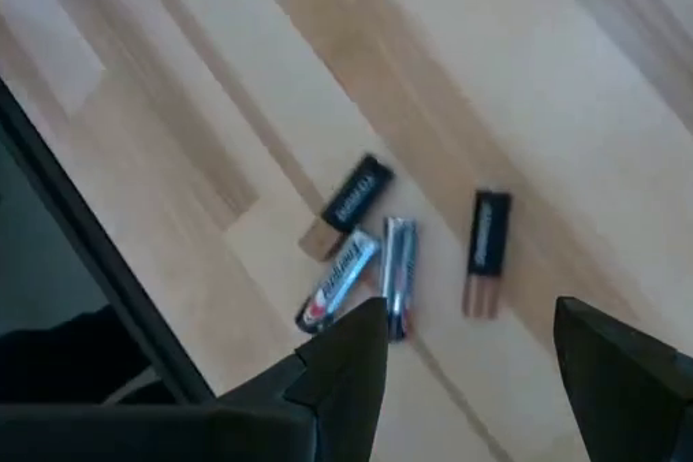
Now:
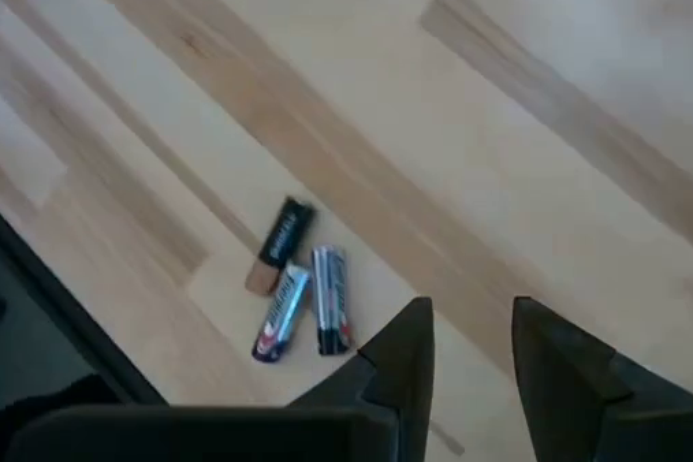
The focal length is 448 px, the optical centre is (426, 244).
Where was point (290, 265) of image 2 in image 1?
[357, 232]
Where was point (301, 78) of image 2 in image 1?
[402, 17]
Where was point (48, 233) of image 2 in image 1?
[76, 143]
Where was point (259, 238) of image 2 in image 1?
[319, 190]
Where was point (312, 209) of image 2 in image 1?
[390, 171]
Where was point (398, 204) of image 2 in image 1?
[492, 184]
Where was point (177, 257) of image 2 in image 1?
[221, 197]
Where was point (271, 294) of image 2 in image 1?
[329, 260]
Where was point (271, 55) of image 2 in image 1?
out of view
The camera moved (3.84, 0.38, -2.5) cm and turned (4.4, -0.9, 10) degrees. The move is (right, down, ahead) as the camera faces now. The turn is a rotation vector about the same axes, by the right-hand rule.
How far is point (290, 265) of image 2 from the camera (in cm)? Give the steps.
Match in image 1: (357, 232)
Lens distortion: small
Corrected for the turn = (357, 232) rotated by (-4.4, 0.9, -10) degrees = (366, 278)
Disparity in x = 366 - 290 = 76 px
Pixels from centre = 366 - 426 = -60 px
Depth = (focal length × move right - pixels from centre × move ahead) / disparity = (448 × 3.84 - (-60) × (-2.5)) / 76 = (1720.32 - 150) / 76 = 1570.32 / 76 = 20.7 cm
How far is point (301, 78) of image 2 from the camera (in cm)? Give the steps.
Match in image 1: (402, 17)
Lens distortion: small
Corrected for the turn = (402, 17) rotated by (-4.4, 0.9, -10) degrees = (375, 65)
Disparity in x = 375 - 301 = 74 px
Pixels from centre = 375 - 426 = -51 px
Depth = (focal length × move right - pixels from centre × move ahead) / disparity = (448 × 3.84 - (-51) × (-2.5)) / 74 = (1720.32 - 127.5) / 74 = 1592.82 / 74 = 21.5 cm
